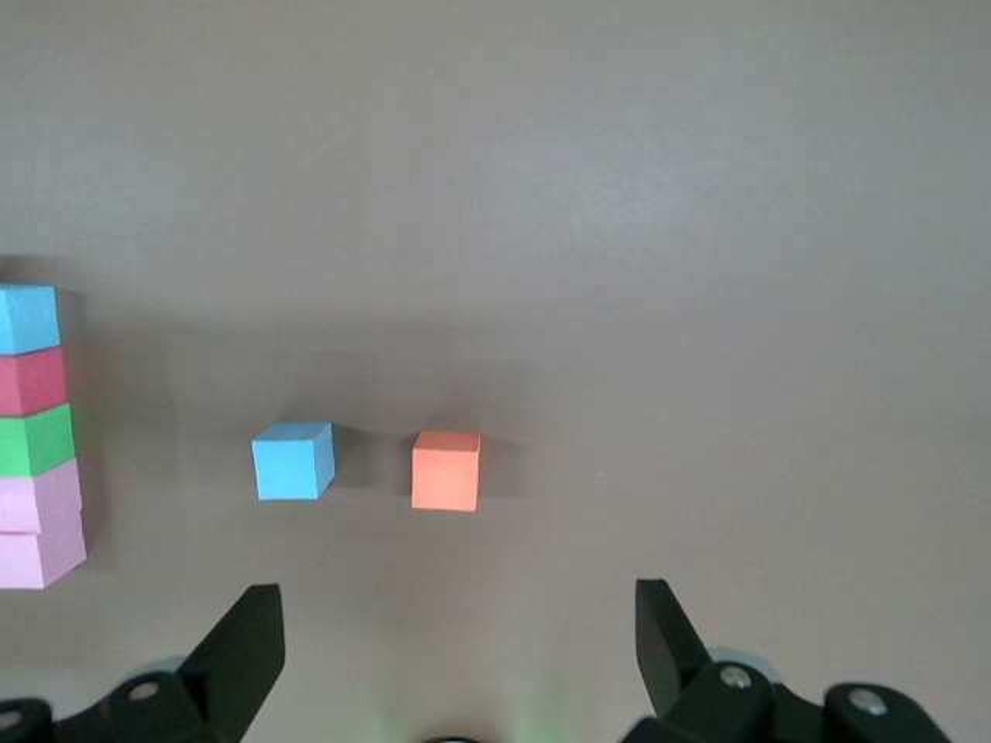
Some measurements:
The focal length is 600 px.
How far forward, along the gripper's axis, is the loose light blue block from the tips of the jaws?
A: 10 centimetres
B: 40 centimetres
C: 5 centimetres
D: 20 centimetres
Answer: B
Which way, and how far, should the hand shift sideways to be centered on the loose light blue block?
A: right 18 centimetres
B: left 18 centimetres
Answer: B
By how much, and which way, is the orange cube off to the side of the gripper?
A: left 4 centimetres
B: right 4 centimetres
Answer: A
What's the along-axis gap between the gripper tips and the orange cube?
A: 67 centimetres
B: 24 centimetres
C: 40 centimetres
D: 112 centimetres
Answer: C
